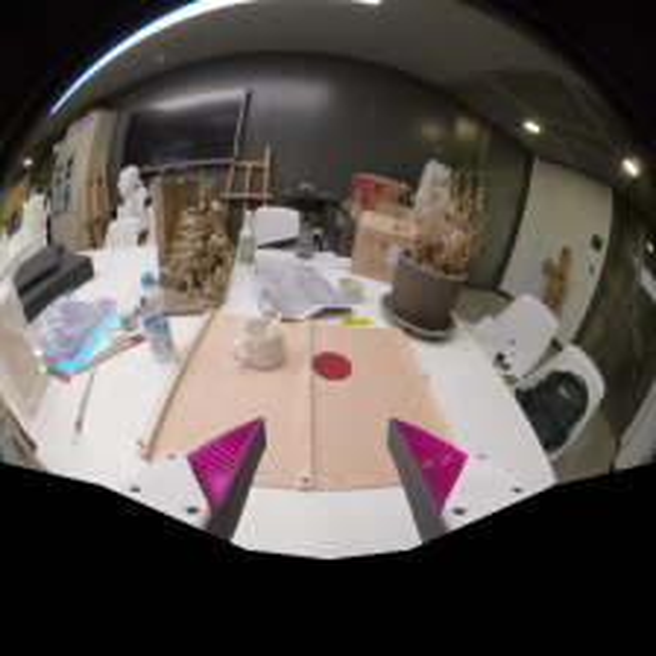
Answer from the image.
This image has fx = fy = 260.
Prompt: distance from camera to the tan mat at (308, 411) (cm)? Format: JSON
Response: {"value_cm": 44.7}

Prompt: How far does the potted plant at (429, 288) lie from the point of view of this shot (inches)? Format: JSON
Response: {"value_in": 26.4}

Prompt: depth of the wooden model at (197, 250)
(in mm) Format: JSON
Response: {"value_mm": 638}

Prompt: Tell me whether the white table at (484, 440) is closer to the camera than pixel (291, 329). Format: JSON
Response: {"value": true}

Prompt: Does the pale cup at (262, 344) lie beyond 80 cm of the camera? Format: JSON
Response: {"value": false}

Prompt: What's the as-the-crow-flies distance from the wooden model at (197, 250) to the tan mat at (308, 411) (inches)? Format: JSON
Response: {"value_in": 21.2}

